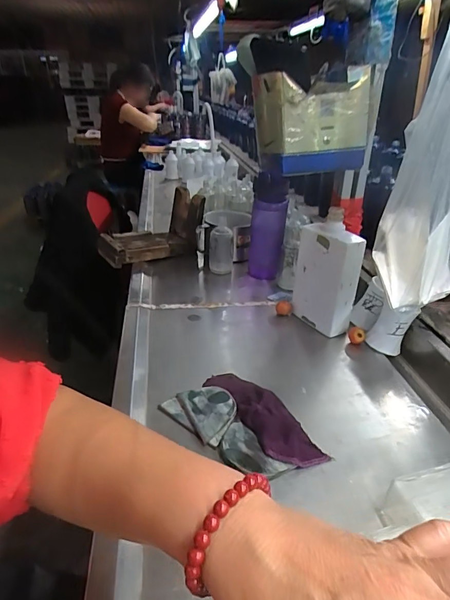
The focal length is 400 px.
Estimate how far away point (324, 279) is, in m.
0.65
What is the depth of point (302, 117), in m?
0.56
